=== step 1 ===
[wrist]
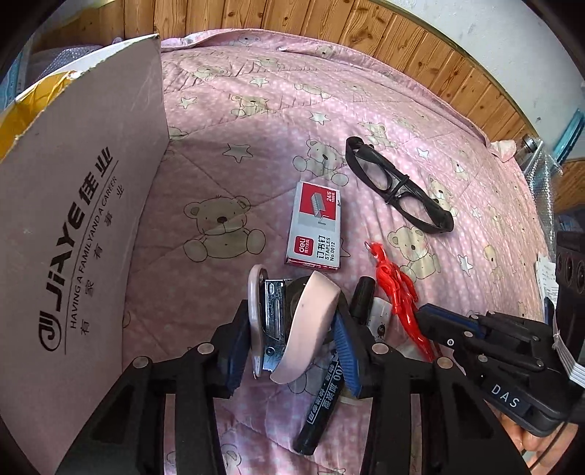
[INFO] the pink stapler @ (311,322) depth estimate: 0.10 m
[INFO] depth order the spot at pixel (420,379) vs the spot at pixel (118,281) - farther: the spot at pixel (118,281)
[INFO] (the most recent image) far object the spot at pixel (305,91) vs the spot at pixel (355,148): the spot at pixel (305,91)
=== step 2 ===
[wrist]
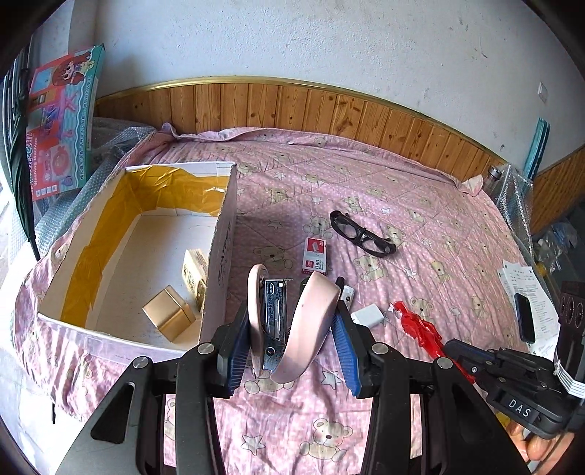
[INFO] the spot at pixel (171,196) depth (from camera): 0.38 m
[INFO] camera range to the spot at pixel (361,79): 0.53 m
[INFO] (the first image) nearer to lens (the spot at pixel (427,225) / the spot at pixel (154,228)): the spot at pixel (154,228)
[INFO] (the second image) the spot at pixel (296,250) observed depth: 0.40 m
